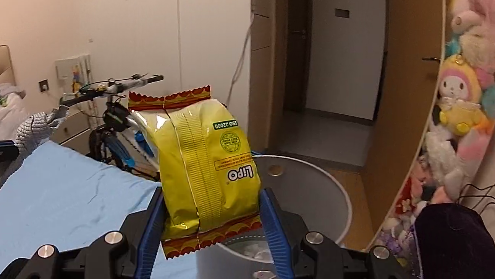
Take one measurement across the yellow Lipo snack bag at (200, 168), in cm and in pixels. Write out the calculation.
Actual span: about 7.9 cm
Edge pixels: (182, 93), (218, 241)
Span in pixels = sqrt((218 - 182)^2 + (241 - 93)^2) = 152 px
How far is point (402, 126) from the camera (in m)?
0.957
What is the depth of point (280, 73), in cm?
164.5
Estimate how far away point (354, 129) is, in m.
2.387
